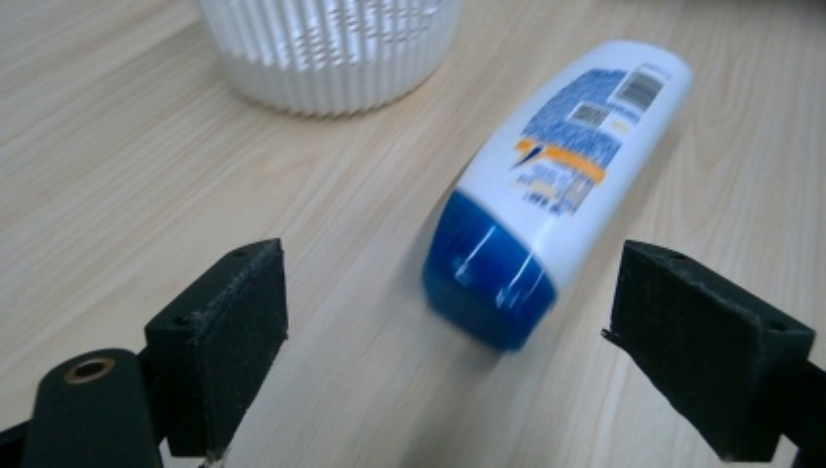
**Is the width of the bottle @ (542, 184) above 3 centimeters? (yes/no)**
yes

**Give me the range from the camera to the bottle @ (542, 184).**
0.150 meters

